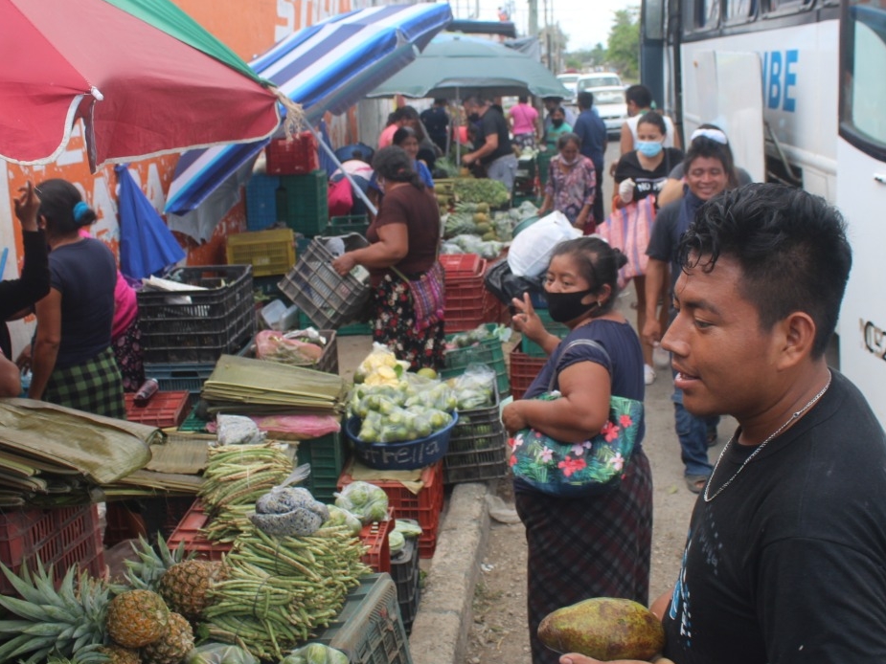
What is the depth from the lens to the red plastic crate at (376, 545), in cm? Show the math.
Edges: (377, 521), (373, 572)
Real size across the line of sight: about 20.2 cm
Size in the image = sqrt((377 - 373)^2 + (572 - 521)^2) = 51 px
Focal length: about 950 px
Depth = focal length * real size / size in the image = 950 * 20.2 / 51 = 376.3 cm
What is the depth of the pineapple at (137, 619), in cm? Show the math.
Edges: (106, 619), (168, 619)
Real size across the line of sight: about 17.5 cm
Size in the image = 168 - 106 = 62 px
Depth = focal length * real size / size in the image = 950 * 17.5 / 62 = 268.1 cm
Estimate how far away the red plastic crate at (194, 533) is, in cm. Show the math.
Edges: (182, 518), (228, 551)
Real size across the line of sight: about 20.9 cm
Size in the image = sqrt((228 - 182)^2 + (551 - 518)^2) = 57 px
Depth = focal length * real size / size in the image = 950 * 20.9 / 57 = 348.3 cm
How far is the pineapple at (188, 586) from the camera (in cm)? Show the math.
Edges: (161, 578), (221, 578)
Real size across the line of sight: about 18.5 cm
Size in the image = 221 - 161 = 60 px
Depth = focal length * real size / size in the image = 950 * 18.5 / 60 = 292.9 cm
